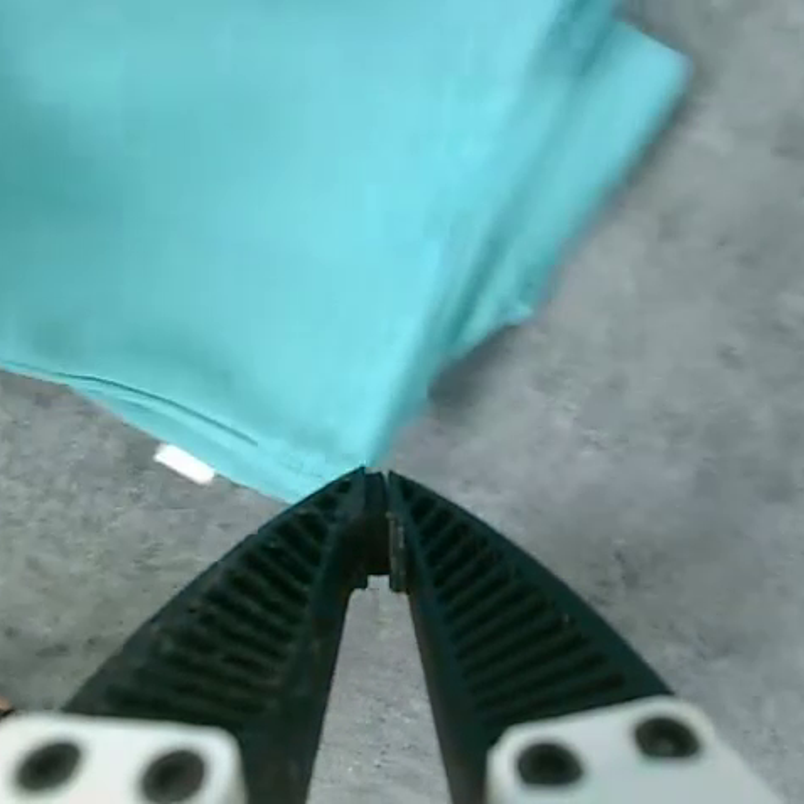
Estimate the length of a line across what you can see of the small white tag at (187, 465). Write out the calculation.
True size ≈ 1.8 cm
Endpoints: (157, 448), (211, 479)
Size in pixels = √((211 - 157)² + (479 - 448)²) = 62 px
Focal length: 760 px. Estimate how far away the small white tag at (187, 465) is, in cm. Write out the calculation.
Depth = focal length × true size / size in pixels = 760 × 1.8 / 62 = 22.1 cm
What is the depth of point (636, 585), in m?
0.238
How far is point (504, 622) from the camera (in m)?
0.096
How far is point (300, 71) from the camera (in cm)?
17.4
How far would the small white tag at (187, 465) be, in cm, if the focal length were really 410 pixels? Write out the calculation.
Depth = focal length × true size / size in pixels = 410 × 1.8 / 62 = 11.9 cm
